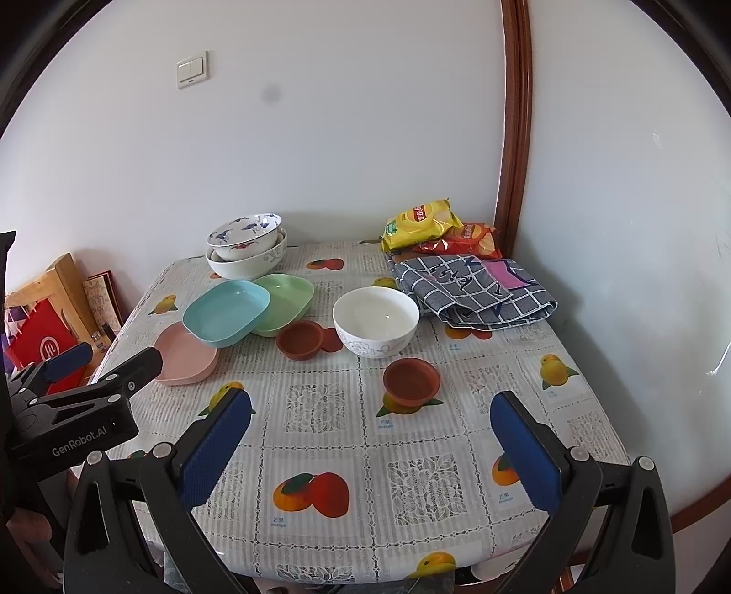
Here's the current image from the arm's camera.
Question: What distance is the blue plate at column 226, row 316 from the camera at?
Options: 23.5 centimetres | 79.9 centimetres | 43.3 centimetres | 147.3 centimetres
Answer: 43.3 centimetres

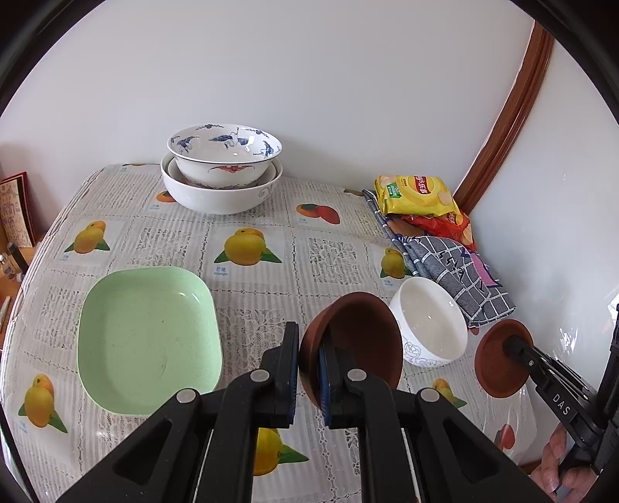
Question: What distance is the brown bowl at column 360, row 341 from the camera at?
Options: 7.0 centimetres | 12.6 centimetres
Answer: 12.6 centimetres

